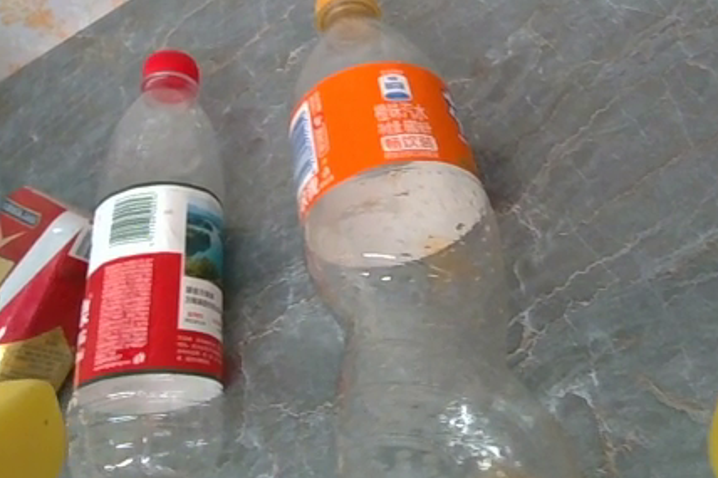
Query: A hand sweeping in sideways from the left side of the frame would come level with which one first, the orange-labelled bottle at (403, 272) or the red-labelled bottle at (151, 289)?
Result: The red-labelled bottle
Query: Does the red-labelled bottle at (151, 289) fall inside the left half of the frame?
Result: Yes
